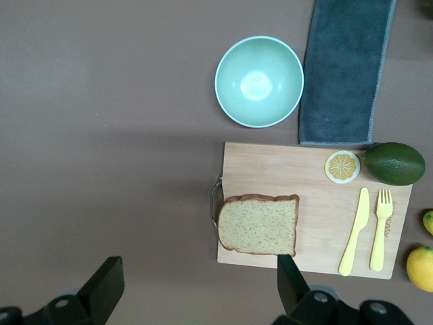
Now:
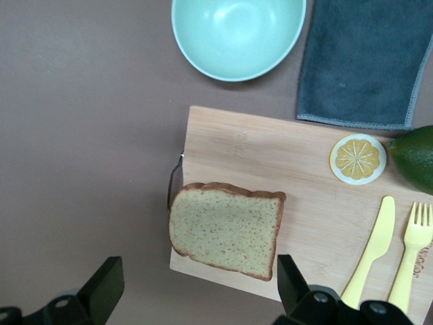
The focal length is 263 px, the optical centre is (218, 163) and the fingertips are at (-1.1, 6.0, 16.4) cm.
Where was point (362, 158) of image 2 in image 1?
[345, 165]
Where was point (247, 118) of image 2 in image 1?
[267, 147]
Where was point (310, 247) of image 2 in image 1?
[318, 229]
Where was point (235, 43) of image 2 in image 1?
[254, 101]
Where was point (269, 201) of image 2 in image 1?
[289, 202]
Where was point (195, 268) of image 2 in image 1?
[237, 258]
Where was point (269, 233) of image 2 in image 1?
[291, 224]
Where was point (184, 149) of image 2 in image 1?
[222, 173]
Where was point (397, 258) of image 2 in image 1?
[373, 226]
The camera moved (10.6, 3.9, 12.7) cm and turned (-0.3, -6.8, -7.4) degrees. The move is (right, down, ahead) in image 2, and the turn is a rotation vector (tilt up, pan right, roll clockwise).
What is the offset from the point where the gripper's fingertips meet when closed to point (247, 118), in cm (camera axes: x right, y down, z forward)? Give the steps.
In image 1: (267, 147)
Lens distortion: small
Without the rotation = (267, 147) rotated by (0.3, 6.8, 7.4) degrees = (302, 154)
Disparity in x = 302 - 247 = 55 px
Pixels from centre = 302 - 218 = 84 px
Depth = (focal length · move right - pixels from centre · move ahead) / disparity = (263 · 10.6 - 84 · 12.7) / 55 = (2787.8 - 1066.8) / 55 = 1721 / 55 = 31.3 cm
Right of the camera ≈ 3.6 cm
Down from the camera ≈ -5.4 cm
From the fingertips = (right, down, depth) - fingertips = (3.6, -5.4, 31.3) - (-1.1, 6.0, 16.4) = (4.7, -11.4, 14.9) cm
Between the fingers? no
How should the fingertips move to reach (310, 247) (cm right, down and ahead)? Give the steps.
In image 1: (318, 229)
Lens distortion: small
Without the rotation = (318, 229) rotated by (0.3, 6.8, 7.4) degrees = (345, 246)
Disparity in x = 345 - 310 = 35 px
Pixels from centre = 345 - 218 = 127 px
Depth = (focal length · move right - pixels from centre · move ahead) / disparity = (263 · 10.6 - 127 · 12.7) / 35 = (2787.8 - 1612.9) / 35 = 1174.9 / 35 = 33.6 cm
Right of the camera ≈ 11.9 cm
Down from the camera ≈ 10.9 cm
From the fingertips = (right, down, depth) - fingertips = (11.9, 10.9, 33.6) - (-1.1, 6.0, 16.4) = (13.0, 4.9, 17.2) cm
Between the fingers? no
